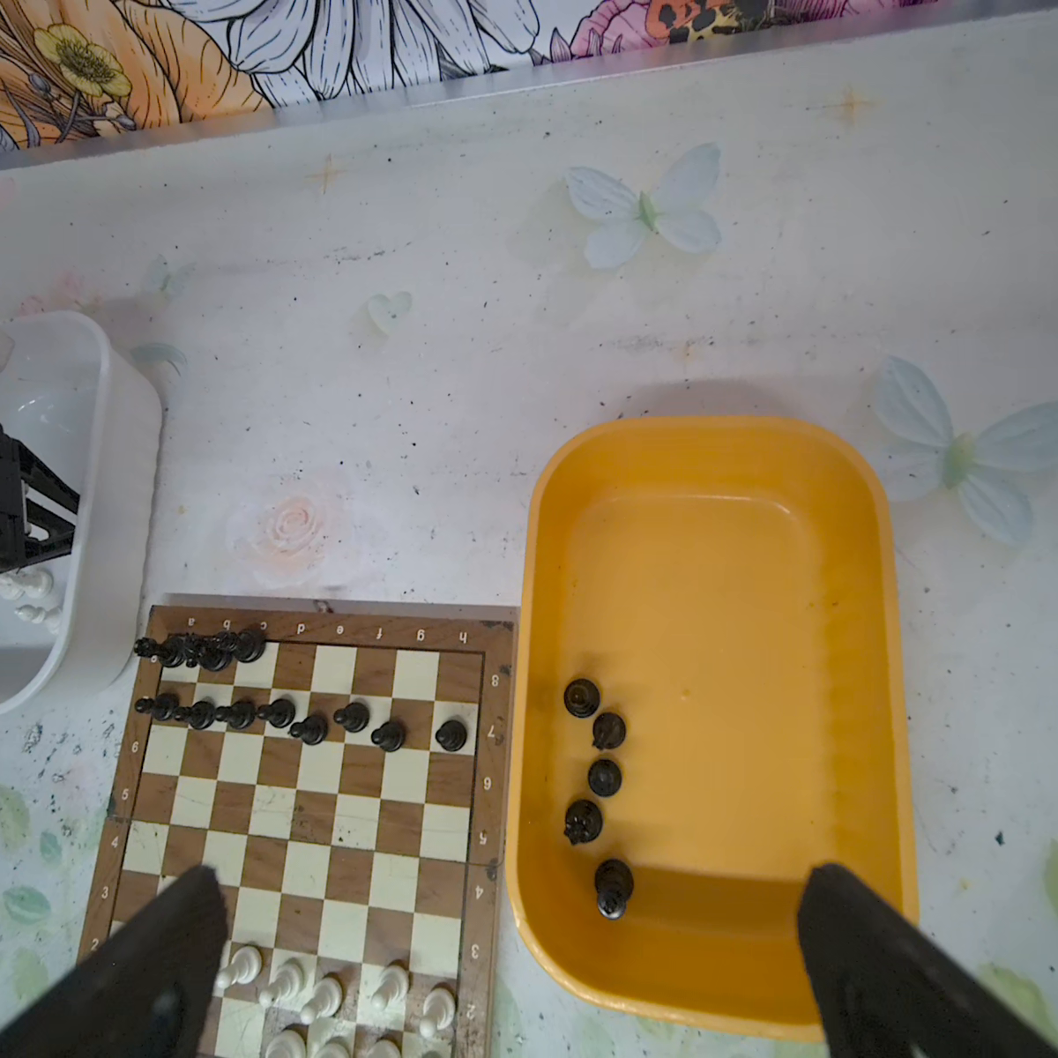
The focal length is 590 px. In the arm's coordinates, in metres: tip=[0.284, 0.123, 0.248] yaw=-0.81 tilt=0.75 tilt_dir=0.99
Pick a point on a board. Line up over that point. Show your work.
Board: at (349, 839)
Where the gripper would land: (595, 776)
Gap right in the image ≈ -0.134 m
Gap up in the image ≈ -0.031 m
Image right, in the arm's axes = (cos(yaw), sin(yaw)) = (cos(-0.81), sin(-0.81)) = (0.689, -0.724)
Image up, in the arm's axes = (-sin(yaw), cos(yaw)) = (0.724, 0.689)
Move = gap right × image right + gap up × image up = -0.134 × (0.689, -0.724) + (-0.031) × (0.724, 0.689) = (-0.115, 0.076) m
New position = tip + move = (0.284, 0.123) + (-0.115, 0.076) = (0.169, 0.199) m
Distance to move = √((-0.115)² + 0.076²) = 0.138 m
Already lined up (within 0.02 m)? 0.138 ≥ 0.02, so no
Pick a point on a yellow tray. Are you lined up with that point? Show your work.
Yellow tray: at (708, 578)
Where the gripper would land: (595, 776)
Gap right in the image ≈ 0.067 m
Gap up in the image ≈ 0.098 m
Image right, in the arm's axes = (cos(yaw), sin(yaw)) = (cos(-0.81), sin(-0.81)) = (0.689, -0.724)
Image up, in the arm's axes = (-sin(yaw), cos(yaw)) = (0.724, 0.689)
Move = gap right × image right + gap up × image up = 0.067 × (0.689, -0.724) + 0.098 × (0.724, 0.689) = (0.117, 0.019) m
New position = tip + move = (0.284, 0.123) + (0.117, 0.019) = (0.401, 0.142) m
Distance to move = √(0.117² + 0.019²) = 0.119 m
Lined up (within 0.02 m)? 0.119 ≥ 0.02, so no
